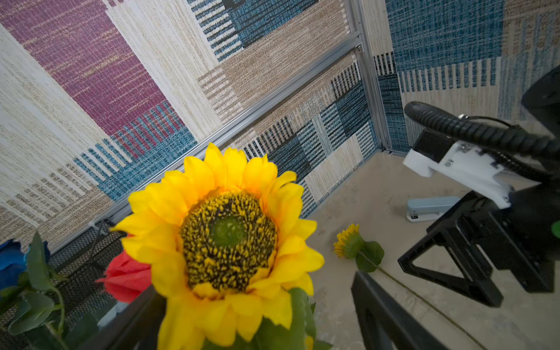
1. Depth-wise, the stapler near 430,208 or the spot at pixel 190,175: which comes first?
The spot at pixel 190,175.
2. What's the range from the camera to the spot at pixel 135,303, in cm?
6.5 cm.
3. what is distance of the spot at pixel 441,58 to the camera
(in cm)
49.0 cm.
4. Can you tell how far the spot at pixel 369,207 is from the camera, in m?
0.569 m.
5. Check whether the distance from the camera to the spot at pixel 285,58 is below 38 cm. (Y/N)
N.
